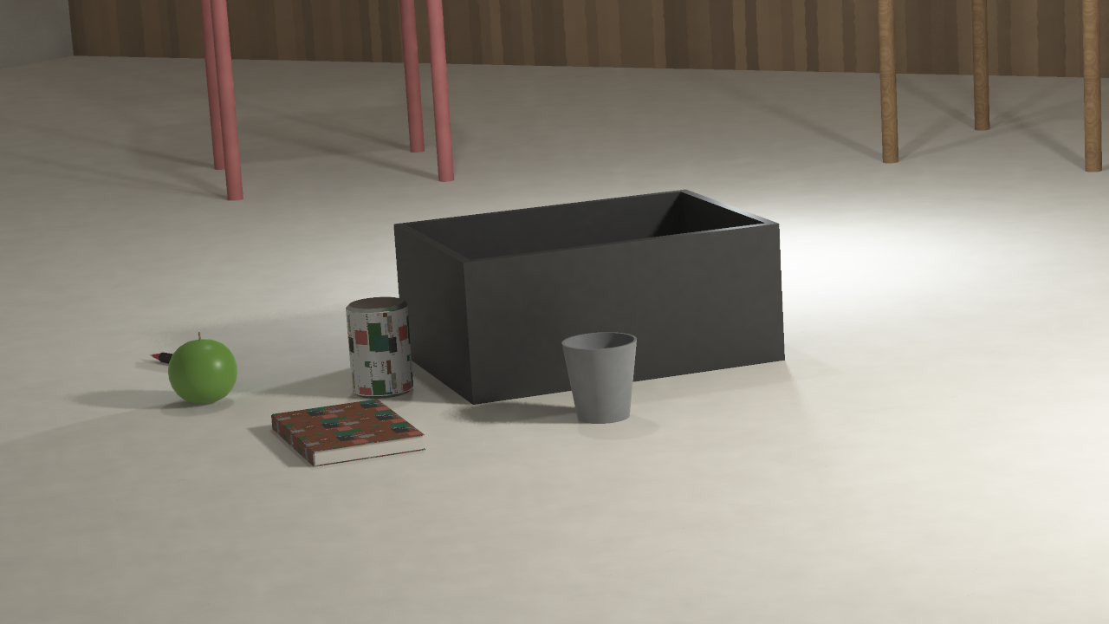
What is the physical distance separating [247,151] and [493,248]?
1934mm

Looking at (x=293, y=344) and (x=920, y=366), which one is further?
(x=293, y=344)

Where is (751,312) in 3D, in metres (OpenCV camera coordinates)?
(0.239, 0.001, 3.103)

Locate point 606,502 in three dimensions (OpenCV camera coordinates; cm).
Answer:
(5.3, 19.2, 258.5)

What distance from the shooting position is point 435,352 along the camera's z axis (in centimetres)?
313.6

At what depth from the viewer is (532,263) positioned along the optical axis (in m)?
2.999

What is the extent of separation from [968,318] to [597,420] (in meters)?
0.642

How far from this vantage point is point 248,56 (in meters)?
6.761

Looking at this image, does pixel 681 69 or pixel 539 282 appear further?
pixel 681 69

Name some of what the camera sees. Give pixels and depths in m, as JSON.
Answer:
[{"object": "can", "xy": [379, 347], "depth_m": 3.046}, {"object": "book", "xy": [346, 432], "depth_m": 2.845}]

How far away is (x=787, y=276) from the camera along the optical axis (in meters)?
3.615

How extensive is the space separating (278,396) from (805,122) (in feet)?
7.130

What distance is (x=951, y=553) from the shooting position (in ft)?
7.737

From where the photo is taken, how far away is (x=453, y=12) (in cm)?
635.3

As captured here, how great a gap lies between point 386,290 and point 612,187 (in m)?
0.847

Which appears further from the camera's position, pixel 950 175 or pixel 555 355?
pixel 950 175

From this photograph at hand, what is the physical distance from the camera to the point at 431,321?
123.49 inches

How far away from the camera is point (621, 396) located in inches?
113.51
